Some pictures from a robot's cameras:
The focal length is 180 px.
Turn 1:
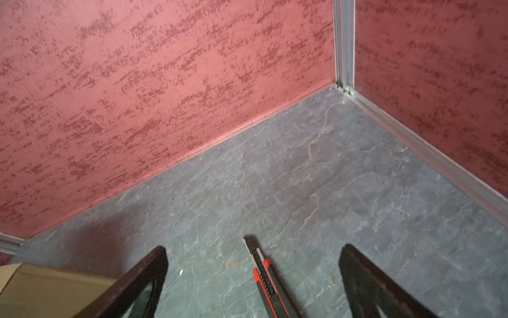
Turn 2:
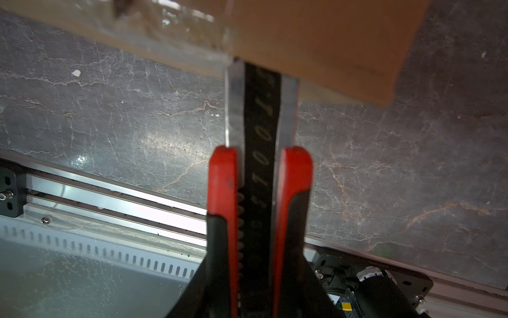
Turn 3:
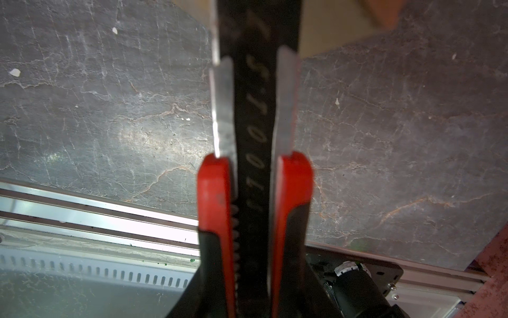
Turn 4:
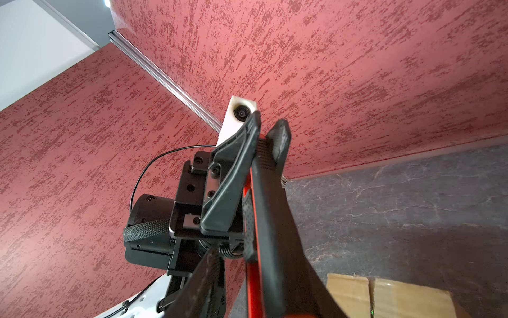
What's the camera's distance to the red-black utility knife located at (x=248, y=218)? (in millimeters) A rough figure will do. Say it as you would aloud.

Ninety millimetres

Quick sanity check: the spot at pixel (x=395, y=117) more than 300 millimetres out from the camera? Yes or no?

Yes

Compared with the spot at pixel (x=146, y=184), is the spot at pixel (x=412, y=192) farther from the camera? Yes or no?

No

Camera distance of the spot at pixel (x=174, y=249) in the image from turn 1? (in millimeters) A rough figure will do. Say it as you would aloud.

Three hundred sixty-one millimetres

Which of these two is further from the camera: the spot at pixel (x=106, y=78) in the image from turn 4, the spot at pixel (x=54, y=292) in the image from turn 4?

The spot at pixel (x=106, y=78) in the image from turn 4

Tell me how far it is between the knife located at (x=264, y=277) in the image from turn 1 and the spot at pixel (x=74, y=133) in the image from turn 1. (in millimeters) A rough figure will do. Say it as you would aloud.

Five hundred twenty-seven millimetres

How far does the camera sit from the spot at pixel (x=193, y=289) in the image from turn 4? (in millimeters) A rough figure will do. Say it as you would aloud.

Sixty-seven millimetres

